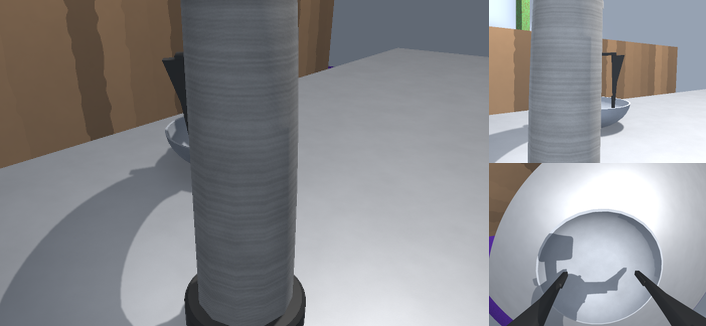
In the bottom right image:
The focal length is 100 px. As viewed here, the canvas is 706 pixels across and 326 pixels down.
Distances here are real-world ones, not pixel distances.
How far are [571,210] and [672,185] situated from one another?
221 millimetres

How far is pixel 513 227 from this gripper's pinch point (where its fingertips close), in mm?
177

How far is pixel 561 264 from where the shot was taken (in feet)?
0.434

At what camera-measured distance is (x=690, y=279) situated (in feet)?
0.616

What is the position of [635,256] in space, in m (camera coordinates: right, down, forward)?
(0.058, 0.018, 0.141)

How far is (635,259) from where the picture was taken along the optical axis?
5.59 inches

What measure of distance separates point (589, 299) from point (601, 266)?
0.065 meters

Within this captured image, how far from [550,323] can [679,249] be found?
1.206 ft

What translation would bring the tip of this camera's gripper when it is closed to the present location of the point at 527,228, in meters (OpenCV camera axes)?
(-0.125, -0.067, 0.009)

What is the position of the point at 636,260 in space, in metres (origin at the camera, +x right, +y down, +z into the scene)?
(0.062, 0.026, 0.142)

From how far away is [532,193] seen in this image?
0.404 feet

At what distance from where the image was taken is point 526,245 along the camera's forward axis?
13.7 cm

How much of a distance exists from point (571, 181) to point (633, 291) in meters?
0.209

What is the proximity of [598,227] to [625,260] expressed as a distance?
70mm

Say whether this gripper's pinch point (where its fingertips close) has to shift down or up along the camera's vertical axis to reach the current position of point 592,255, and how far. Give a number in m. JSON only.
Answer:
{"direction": "up", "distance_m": 0.022}

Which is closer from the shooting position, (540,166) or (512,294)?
(540,166)

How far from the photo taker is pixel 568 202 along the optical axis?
13.2cm

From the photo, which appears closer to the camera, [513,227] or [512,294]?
[513,227]

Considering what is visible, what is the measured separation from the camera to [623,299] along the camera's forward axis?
0.473 ft

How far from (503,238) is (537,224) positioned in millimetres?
97

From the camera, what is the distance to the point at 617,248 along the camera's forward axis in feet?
0.474

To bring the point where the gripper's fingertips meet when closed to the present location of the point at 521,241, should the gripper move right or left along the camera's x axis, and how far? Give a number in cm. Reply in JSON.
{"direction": "left", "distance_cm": 14.4}

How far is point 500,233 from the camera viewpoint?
12.7cm

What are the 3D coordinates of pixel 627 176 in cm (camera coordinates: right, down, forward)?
(5.2, -11.6, 13.1)
